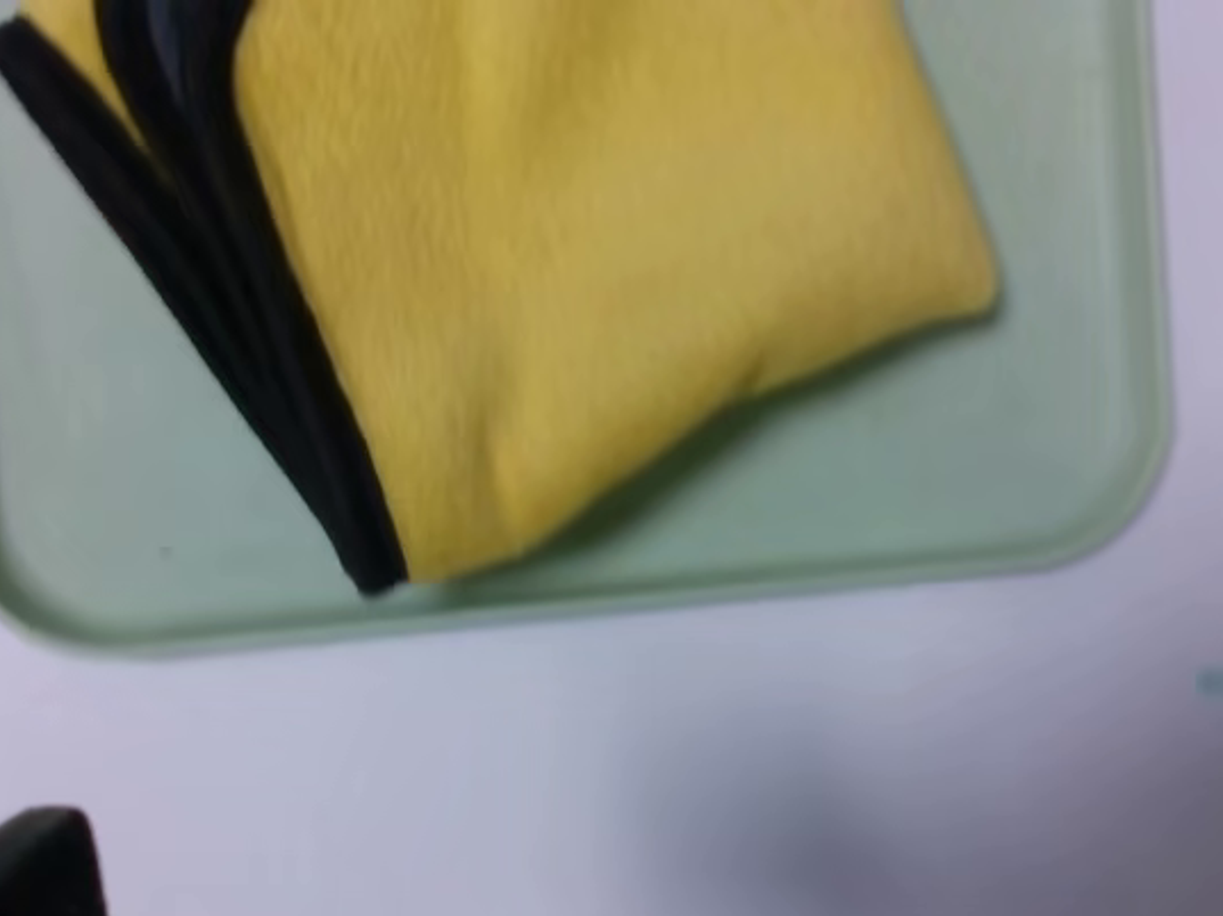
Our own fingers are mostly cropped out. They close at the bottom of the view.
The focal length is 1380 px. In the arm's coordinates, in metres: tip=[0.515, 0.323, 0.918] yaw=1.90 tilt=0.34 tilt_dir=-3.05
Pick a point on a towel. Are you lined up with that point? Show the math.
Towel: pixel (591, 251)
Where the gripper would land: (567, 627)
Error right in the picture ≈ 0.004 m
Error up in the picture ≈ 0.079 m
Picture right, in the arm's axes = (cos(yaw), sin(yaw)) = (cos(1.90), sin(1.90)) = (-0.323, 0.946)
Picture up, in the arm's axes = (-sin(yaw), cos(yaw)) = (-0.946, -0.323)
Move = error right × picture right + error up × picture up = 0.004 × (-0.323, 0.946) + 0.079 × (-0.946, -0.323) = (-0.076, -0.022) m
Goal = tip + move = (0.515, 0.323) + (-0.076, -0.022) = (0.439, 0.301) m
Length of the move = √((-0.076)² + (-0.022)²) = 0.079 m
Lined up (within 0.02 m)? 0.079 ≥ 0.02, so no
